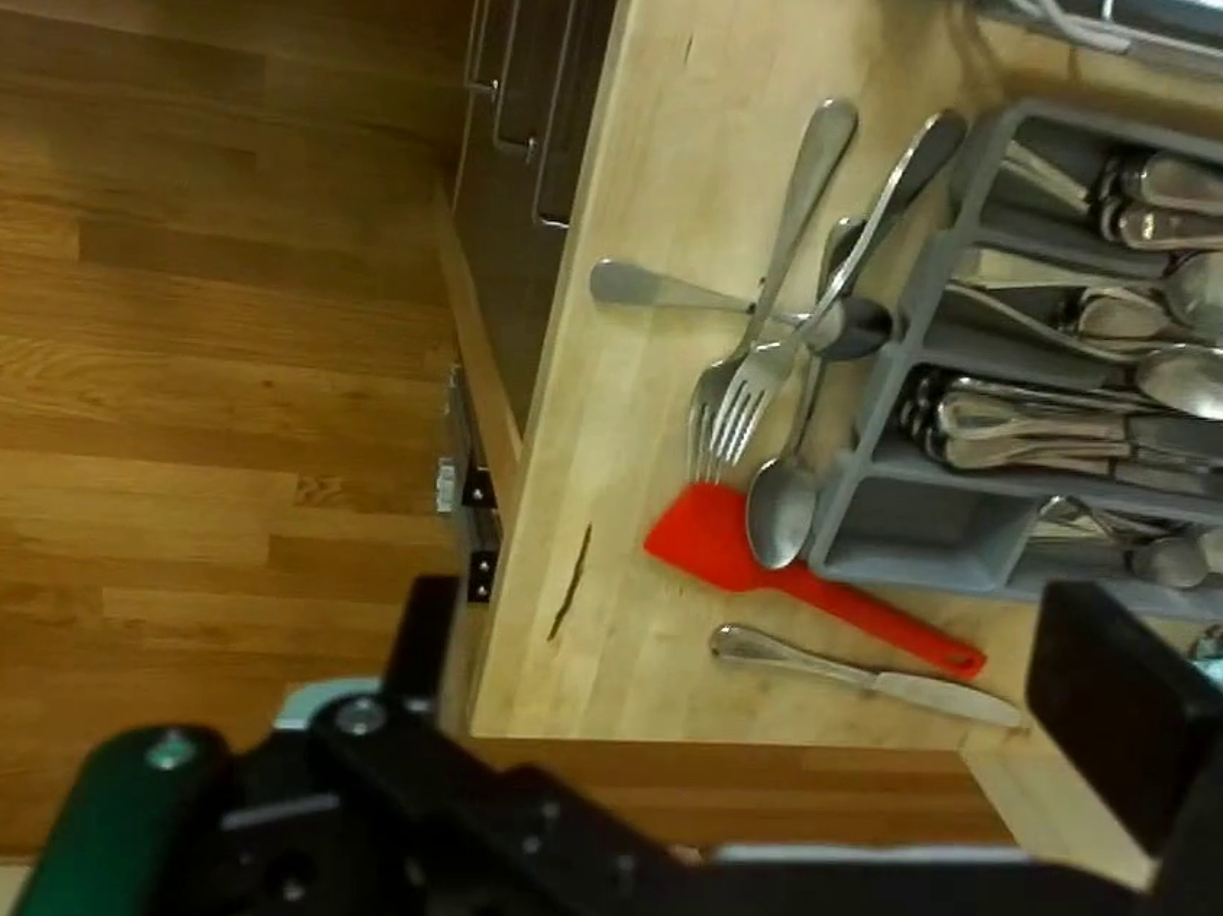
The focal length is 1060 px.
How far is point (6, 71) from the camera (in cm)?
122.2
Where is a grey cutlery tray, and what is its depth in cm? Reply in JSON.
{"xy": [919, 523], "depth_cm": 60.8}
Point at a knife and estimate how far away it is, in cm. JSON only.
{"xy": [740, 643], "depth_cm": 64.3}
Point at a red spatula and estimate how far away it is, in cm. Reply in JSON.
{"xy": [693, 541], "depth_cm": 59.4}
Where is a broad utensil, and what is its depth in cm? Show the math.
Pixel: (835, 117)
Edges: (693, 479), (832, 100)
Span in the image = √((832 − 693)² + (479 − 100)²) = 404 px
True span ≈ 20.0 cm
Distance from the camera = focal length × true span ÷ span in the image = 1060 × 20.0 ÷ 404 = 52.5 cm
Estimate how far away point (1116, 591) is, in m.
0.627
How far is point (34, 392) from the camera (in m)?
1.439
